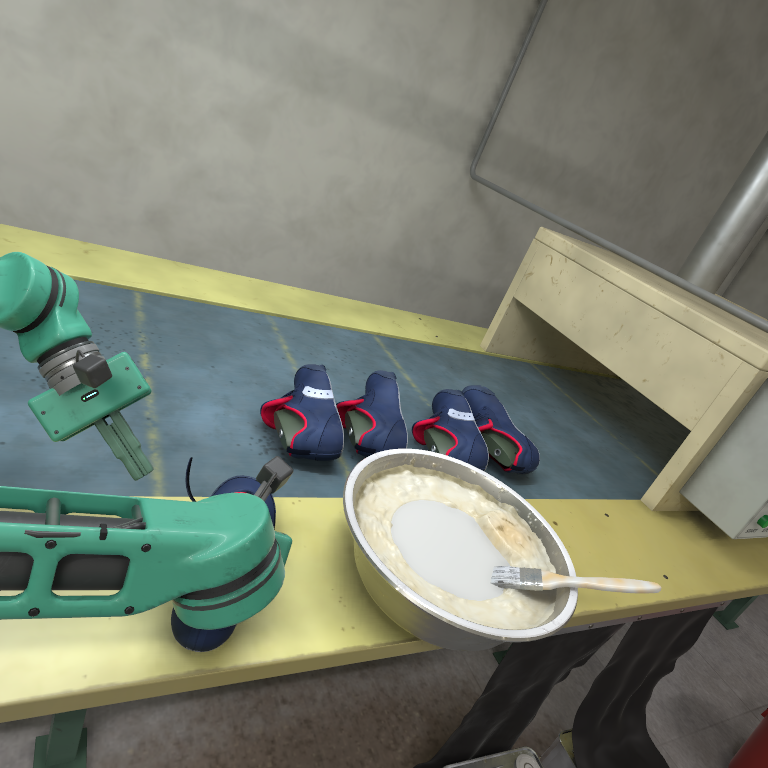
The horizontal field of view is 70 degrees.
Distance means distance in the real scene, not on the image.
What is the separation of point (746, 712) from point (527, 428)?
56.20 inches

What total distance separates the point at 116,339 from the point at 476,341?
3.798 feet

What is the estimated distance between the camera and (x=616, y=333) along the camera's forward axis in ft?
4.545

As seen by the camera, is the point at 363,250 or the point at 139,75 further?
the point at 363,250

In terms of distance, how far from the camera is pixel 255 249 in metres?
2.014

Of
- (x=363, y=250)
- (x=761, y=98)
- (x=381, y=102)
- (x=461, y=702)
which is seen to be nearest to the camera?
(x=461, y=702)

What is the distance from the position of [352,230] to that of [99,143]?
0.879 m

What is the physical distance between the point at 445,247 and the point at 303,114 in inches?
31.12

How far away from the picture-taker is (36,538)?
1.036ft

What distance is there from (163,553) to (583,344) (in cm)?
132.0

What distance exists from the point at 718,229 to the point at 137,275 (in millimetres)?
1549

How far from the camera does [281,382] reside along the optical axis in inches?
45.17

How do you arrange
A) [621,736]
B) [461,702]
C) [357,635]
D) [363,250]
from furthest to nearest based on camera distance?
[363,250] > [461,702] > [621,736] > [357,635]

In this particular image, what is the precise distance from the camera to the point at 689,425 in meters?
1.202

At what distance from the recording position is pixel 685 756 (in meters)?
1.638

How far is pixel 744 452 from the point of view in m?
1.138

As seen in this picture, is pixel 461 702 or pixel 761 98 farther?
pixel 761 98

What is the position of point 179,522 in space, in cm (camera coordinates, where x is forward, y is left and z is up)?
(37.3, 13.8, -9.4)

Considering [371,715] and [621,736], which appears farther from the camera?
[371,715]

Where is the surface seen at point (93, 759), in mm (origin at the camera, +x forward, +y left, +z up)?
(1092, 577, -745)

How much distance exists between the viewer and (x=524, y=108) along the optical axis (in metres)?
2.117

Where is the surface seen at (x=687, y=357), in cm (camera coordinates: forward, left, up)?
(122.2, -67.4, 5.9)

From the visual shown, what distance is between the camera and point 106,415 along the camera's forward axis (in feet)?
2.095
